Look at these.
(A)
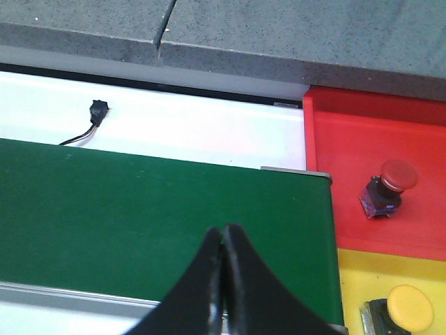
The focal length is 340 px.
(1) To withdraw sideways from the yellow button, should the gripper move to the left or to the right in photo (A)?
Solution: left
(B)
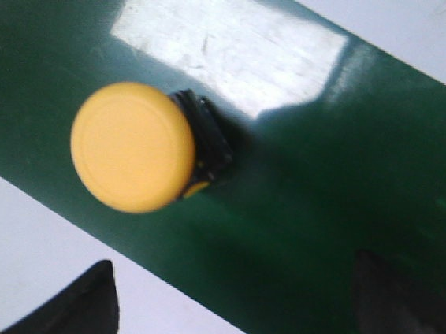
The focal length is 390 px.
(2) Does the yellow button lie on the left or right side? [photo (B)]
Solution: left
